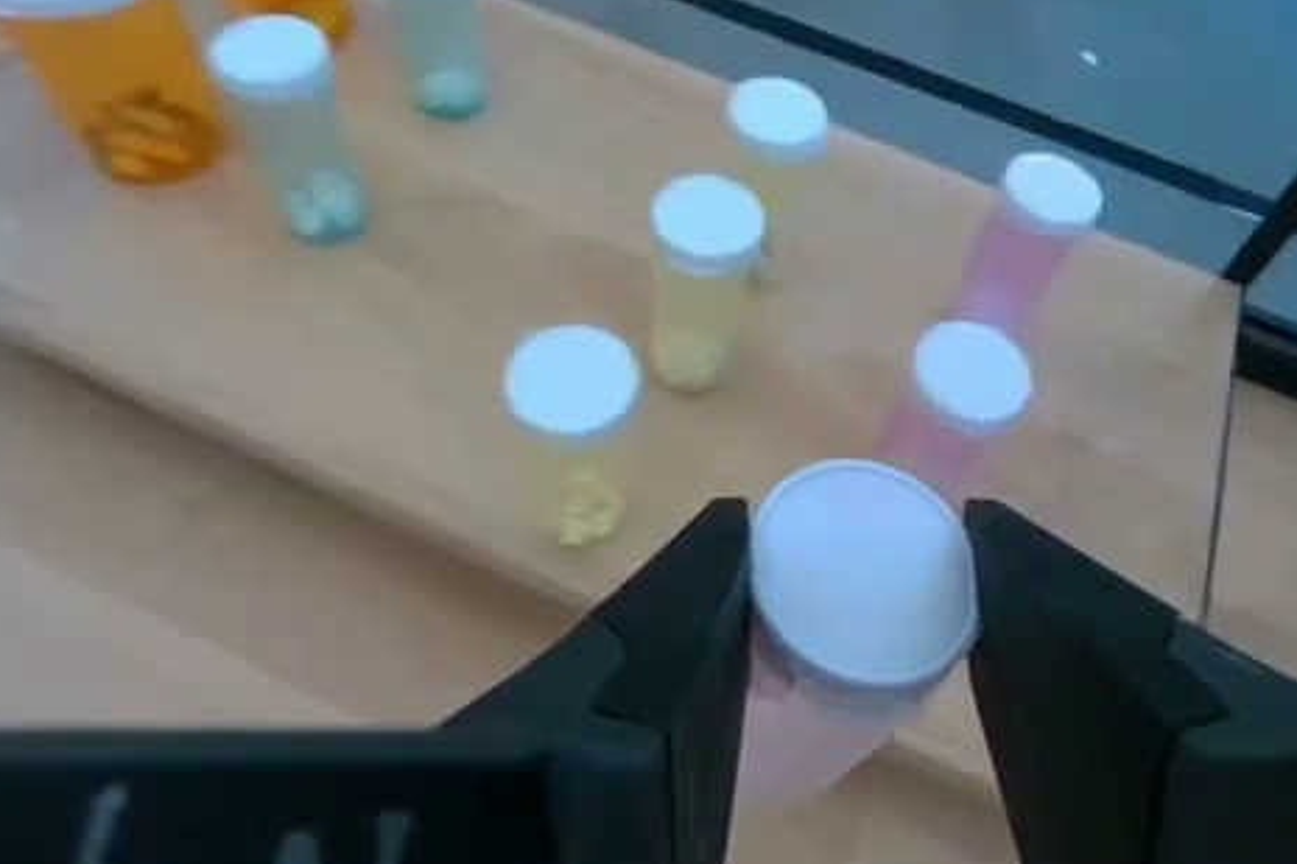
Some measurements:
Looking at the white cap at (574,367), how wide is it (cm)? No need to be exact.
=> approx. 3 centimetres
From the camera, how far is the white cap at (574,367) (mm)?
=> approx. 179 millimetres
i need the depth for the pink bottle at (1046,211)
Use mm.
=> approx. 238 millimetres
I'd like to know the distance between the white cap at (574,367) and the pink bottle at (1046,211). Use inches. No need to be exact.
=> approx. 5 inches
